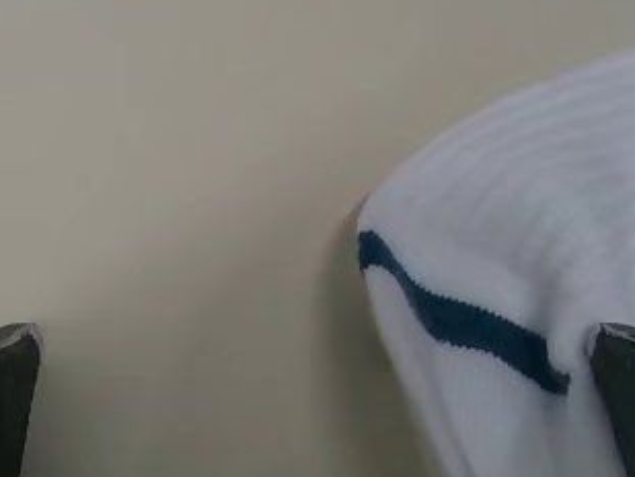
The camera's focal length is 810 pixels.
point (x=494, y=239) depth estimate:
11.0 cm
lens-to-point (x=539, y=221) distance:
11.3 cm
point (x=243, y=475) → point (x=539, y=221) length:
5.2 cm
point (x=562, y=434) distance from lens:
9.8 cm
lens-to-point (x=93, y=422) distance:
10.1 cm
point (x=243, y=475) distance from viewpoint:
10.1 cm
